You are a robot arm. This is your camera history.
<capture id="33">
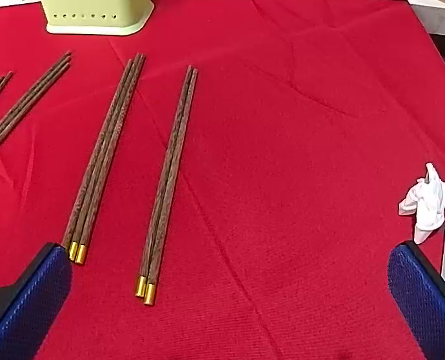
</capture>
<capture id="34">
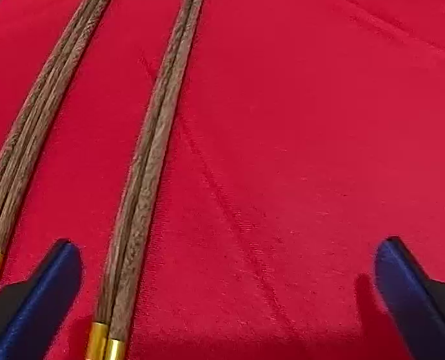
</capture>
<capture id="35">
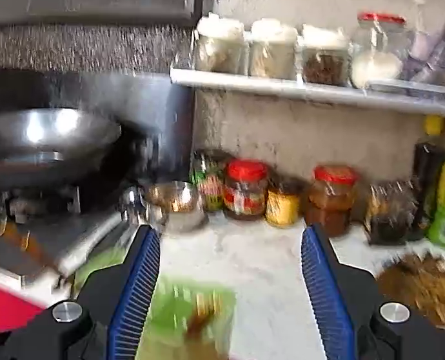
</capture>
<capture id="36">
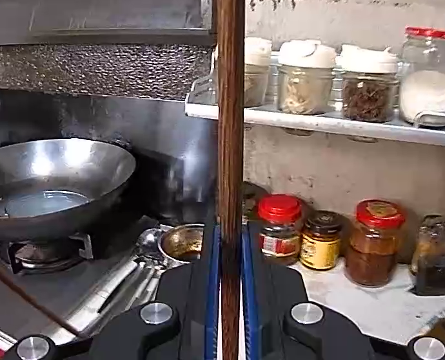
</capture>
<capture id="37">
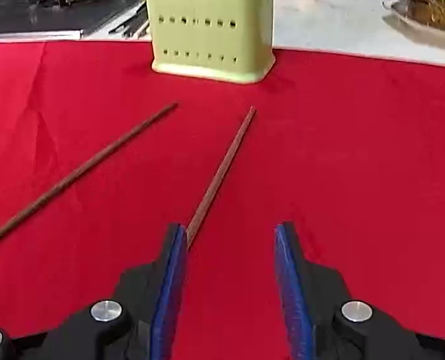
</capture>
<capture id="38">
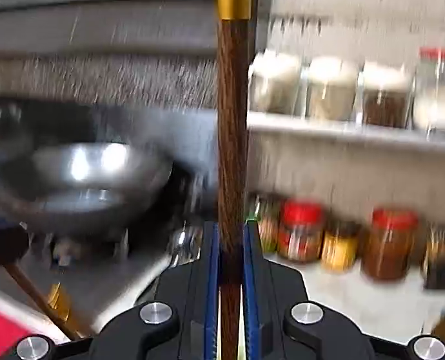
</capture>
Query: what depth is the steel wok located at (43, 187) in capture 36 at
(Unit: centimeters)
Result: 75.4 cm
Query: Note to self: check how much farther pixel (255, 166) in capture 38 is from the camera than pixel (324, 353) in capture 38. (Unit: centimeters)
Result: 72.6 cm
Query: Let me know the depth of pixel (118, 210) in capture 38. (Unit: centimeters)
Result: 60.8 cm
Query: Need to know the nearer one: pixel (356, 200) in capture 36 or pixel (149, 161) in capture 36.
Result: pixel (356, 200) in capture 36
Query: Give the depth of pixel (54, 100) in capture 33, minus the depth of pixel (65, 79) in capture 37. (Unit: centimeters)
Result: -6.5 cm
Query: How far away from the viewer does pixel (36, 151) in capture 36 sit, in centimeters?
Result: 77.2 cm
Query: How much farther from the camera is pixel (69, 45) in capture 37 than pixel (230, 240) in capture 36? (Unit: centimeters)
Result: 44.6 cm
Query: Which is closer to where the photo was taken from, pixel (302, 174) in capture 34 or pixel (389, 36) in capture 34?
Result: pixel (302, 174) in capture 34
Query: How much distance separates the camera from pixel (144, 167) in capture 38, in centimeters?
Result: 79.9 cm
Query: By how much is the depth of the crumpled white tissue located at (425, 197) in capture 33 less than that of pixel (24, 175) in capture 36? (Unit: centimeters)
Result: 45.9 cm
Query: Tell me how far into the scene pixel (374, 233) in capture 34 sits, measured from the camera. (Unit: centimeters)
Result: 16.0 cm
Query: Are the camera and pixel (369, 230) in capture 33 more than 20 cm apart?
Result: yep
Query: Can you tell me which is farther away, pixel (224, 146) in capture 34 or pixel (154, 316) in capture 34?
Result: pixel (224, 146) in capture 34
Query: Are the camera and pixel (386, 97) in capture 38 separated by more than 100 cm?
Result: nope
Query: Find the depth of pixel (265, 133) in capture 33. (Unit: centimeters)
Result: 36.9 cm
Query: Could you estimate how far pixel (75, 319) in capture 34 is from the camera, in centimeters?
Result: 14.0 cm
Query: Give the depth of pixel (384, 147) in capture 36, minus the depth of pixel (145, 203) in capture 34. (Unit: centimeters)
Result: 46.5 cm
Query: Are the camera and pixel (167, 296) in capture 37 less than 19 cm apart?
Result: yep
